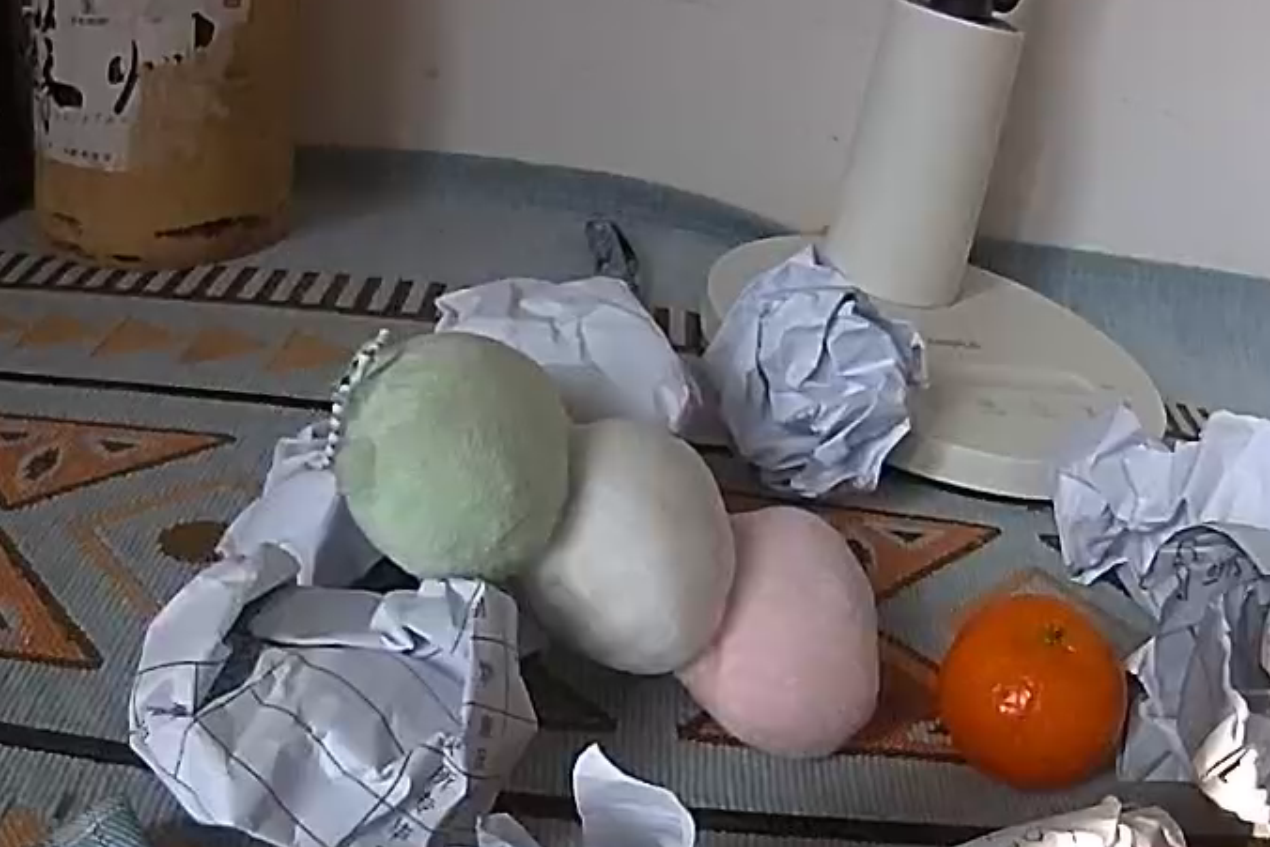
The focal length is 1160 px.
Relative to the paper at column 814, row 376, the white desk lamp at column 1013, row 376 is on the right in the image.
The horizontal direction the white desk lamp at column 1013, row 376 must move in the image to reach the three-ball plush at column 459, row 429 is left.
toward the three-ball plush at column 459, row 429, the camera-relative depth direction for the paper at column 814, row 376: closer
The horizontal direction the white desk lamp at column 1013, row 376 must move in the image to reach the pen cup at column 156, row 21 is left.
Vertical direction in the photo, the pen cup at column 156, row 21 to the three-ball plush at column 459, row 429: down.
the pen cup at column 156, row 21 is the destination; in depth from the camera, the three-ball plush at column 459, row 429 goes farther
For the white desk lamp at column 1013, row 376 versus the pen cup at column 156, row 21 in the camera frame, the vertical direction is down.
